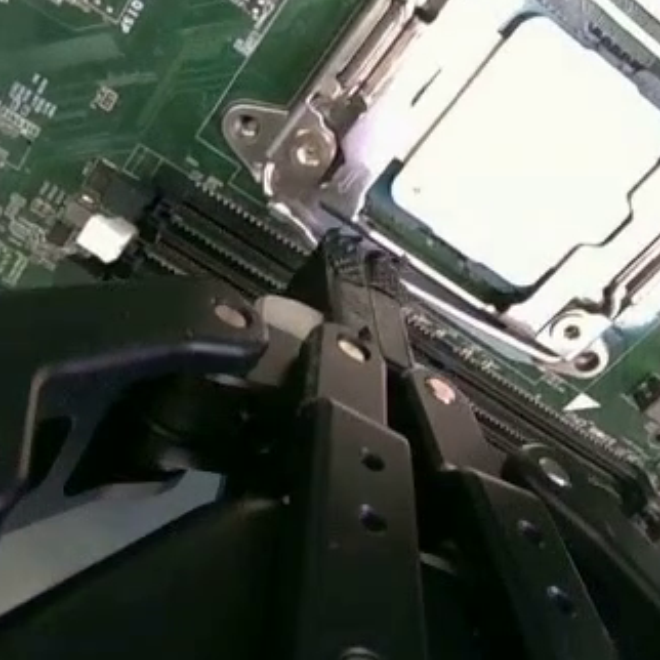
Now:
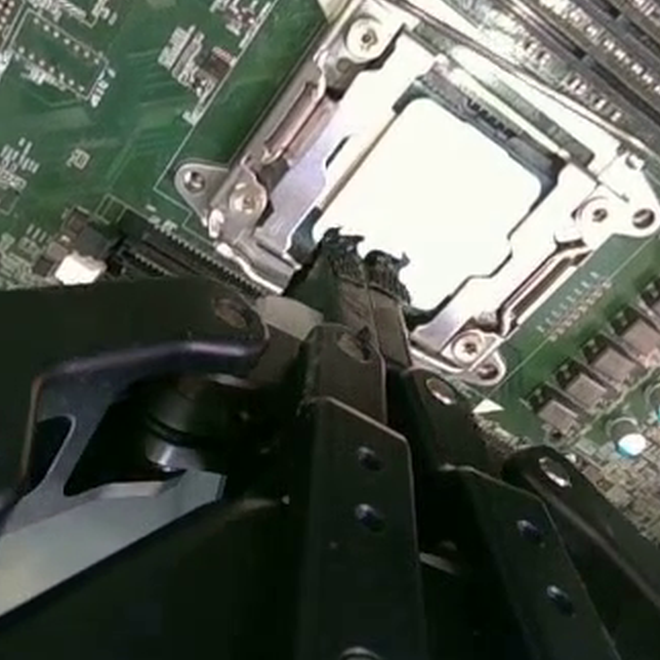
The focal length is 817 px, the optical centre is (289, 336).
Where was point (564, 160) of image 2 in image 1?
out of view
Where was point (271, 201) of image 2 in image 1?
[342, 150]
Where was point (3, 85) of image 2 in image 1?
[13, 4]
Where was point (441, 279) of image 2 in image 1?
[545, 249]
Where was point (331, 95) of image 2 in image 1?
[421, 15]
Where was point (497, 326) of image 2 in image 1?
[604, 307]
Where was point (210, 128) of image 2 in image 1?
[267, 60]
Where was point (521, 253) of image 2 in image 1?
[642, 216]
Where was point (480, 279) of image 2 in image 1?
[590, 248]
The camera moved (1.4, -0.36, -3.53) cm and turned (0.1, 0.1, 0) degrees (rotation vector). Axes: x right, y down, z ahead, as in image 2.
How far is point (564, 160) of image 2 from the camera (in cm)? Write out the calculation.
Match in image 1: out of view, so can't triangulate
Depth by eye ≈ 18.6 cm
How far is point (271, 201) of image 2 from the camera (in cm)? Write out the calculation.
Match in image 1: (342, 150)
Lens distortion: small
Corrected for the turn = (342, 150) rotated by (-0.1, -0.1, 0) degrees = (341, 152)
Disparity in x = 341 - 271 = 70 px
Pixels from centre = 341 - 289 = 52 px
Depth = (focal length * move right - pixels from centre * move ahead) / disparity = (817 * 1.4 - 52 * (-3.53)) / 70 = (1143.8 - (-183.56)) / 70 = 1327.36 / 70 = 19.0 cm
